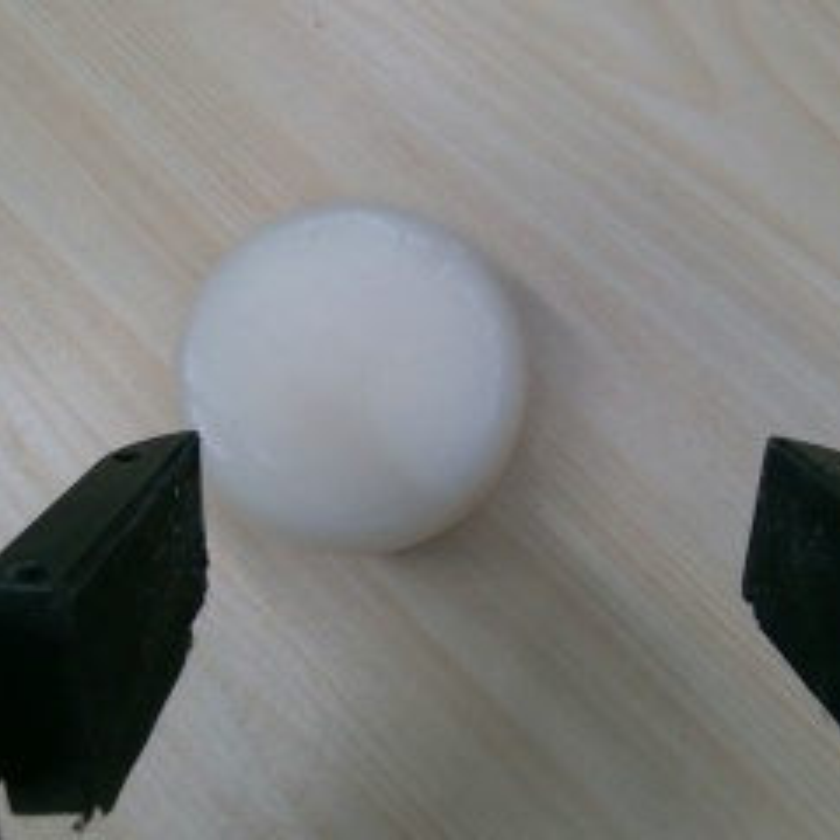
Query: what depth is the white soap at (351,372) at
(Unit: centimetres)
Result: Approximately 13.3 centimetres
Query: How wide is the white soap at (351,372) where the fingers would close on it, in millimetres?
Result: Approximately 61 millimetres
